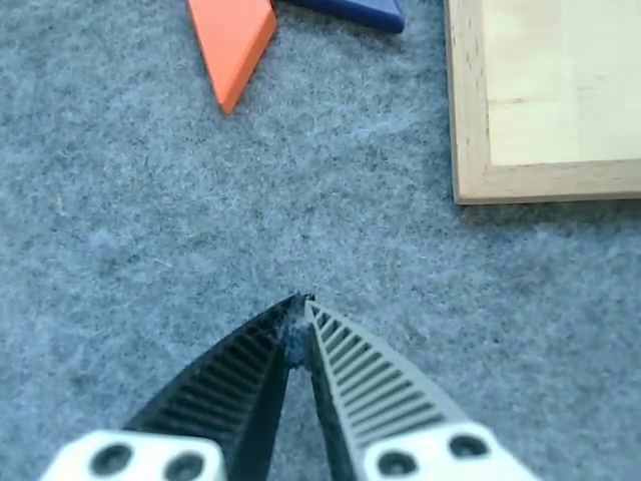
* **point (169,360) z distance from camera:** 14 cm
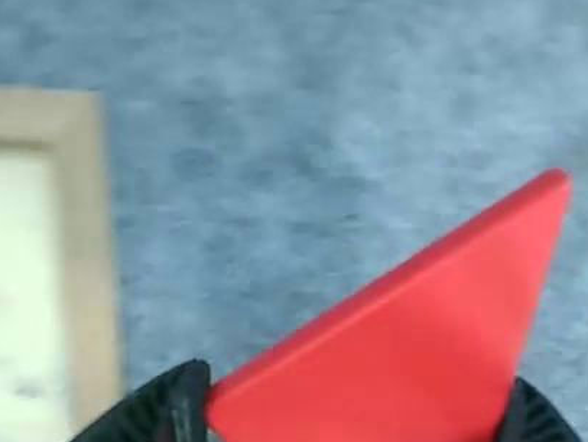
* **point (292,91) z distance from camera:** 14 cm
